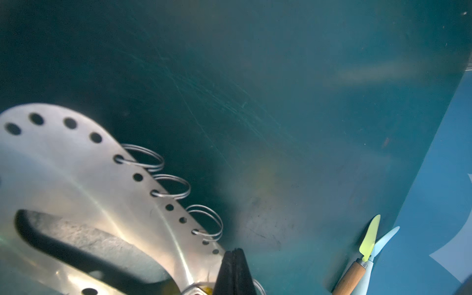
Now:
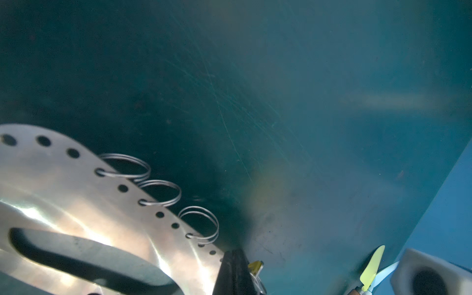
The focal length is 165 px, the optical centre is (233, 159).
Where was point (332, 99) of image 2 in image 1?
[302, 72]
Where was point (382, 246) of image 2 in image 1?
[377, 215]
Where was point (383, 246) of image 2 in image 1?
[378, 216]
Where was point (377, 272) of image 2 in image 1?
[375, 241]
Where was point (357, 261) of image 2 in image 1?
[354, 234]
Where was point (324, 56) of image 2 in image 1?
[287, 27]
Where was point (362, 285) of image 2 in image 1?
[362, 256]
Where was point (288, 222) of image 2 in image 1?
[276, 203]
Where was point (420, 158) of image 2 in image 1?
[403, 123]
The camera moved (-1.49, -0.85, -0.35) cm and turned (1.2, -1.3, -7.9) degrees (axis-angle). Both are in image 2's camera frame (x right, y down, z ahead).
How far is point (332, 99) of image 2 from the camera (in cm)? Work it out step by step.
Match in image 1: (302, 72)
Lens distortion: small, but non-square pixels can throw off triangulation
Depth by eye ≈ 14.2 cm
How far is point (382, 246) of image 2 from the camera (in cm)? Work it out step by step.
Match in image 1: (377, 215)
Lens distortion: small, but non-square pixels can throw off triangulation
Depth by eye ≈ 34.0 cm
